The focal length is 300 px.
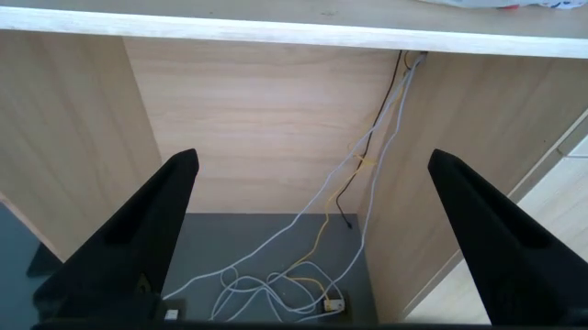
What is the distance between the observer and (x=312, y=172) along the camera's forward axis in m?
1.08

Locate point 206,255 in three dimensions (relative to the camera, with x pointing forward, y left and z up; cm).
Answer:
(111.6, 31.6, -30.0)

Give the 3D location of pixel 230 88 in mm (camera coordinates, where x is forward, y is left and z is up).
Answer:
(842, 174, 229)

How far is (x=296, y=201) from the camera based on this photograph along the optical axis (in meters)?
1.20

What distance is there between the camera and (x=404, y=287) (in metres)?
0.85

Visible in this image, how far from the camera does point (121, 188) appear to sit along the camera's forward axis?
2.530 feet

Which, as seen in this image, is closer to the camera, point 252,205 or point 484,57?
point 484,57

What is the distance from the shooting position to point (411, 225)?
0.81 metres

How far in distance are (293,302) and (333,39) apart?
3.096ft

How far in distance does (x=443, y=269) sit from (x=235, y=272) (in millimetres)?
687

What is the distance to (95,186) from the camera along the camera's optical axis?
66.2 cm

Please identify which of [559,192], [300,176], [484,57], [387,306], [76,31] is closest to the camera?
[76,31]

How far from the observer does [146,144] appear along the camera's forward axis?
89.6cm

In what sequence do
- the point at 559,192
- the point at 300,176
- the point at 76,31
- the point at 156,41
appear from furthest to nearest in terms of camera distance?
the point at 300,176
the point at 156,41
the point at 559,192
the point at 76,31

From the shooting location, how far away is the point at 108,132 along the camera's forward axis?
70.6 cm

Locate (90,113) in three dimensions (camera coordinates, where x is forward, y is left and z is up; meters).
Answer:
(0.633, 0.419, 0.122)

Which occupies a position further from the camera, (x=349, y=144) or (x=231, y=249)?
(x=231, y=249)

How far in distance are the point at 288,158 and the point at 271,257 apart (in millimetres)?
374

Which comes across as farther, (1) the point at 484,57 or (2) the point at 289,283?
(2) the point at 289,283

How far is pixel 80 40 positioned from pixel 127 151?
282 mm

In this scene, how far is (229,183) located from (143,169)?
30.6 centimetres

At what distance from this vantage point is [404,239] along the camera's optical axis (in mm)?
850

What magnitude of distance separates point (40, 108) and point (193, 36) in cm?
40.7
